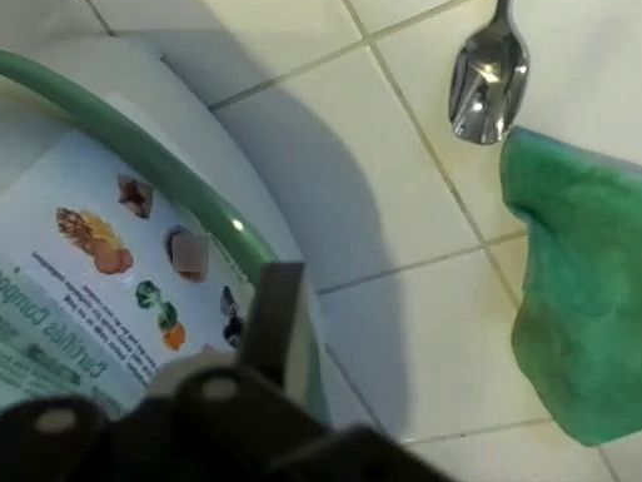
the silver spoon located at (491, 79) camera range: 373 mm
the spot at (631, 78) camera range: 362 mm
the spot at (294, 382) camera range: 135 mm
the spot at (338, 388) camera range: 529 mm
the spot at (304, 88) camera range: 416 mm
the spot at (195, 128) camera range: 409 mm
